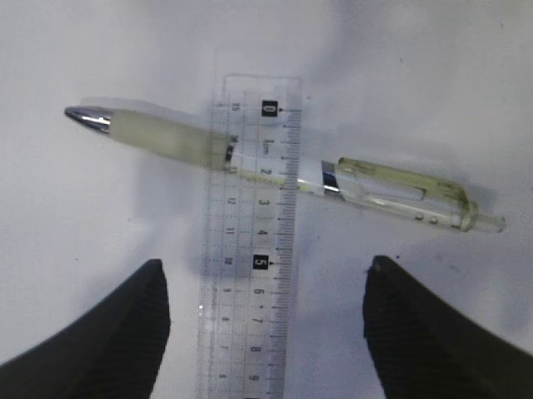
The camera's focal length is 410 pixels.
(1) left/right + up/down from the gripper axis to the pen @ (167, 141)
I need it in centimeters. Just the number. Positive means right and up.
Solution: [-3.1, 3.0]
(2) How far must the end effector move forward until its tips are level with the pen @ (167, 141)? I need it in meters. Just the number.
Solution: 0.029
